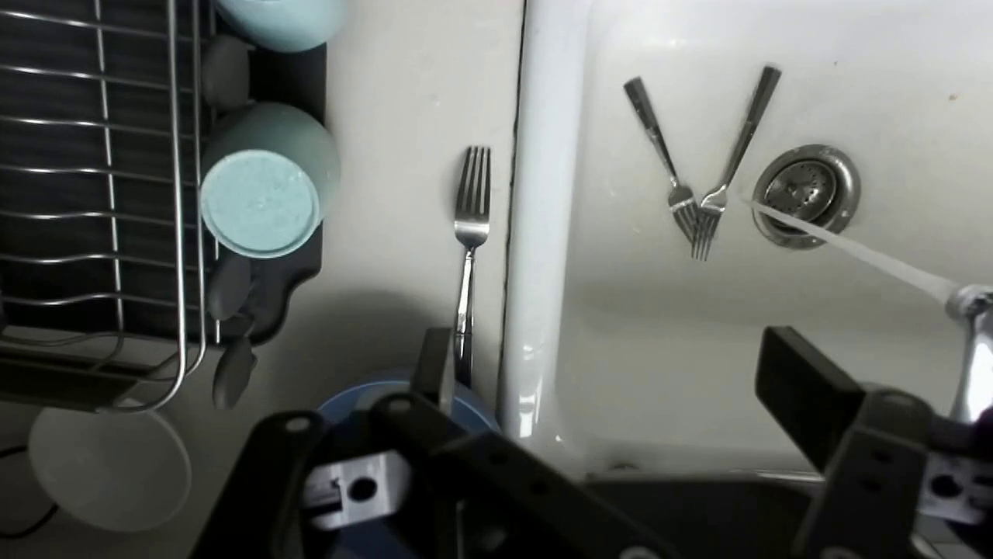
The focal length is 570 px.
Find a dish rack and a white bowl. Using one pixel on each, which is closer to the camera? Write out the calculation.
Dish rack: pixel (108, 166), depth ~ 38.6 cm
White bowl: pixel (108, 470), depth ~ 49.8 cm
Compare the depths: 38.6 < 49.8
Closer: dish rack
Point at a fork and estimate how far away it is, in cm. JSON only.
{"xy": [471, 206], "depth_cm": 42.4}
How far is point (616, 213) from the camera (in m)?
0.609
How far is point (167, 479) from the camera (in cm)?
49.7
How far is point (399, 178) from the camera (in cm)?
42.8
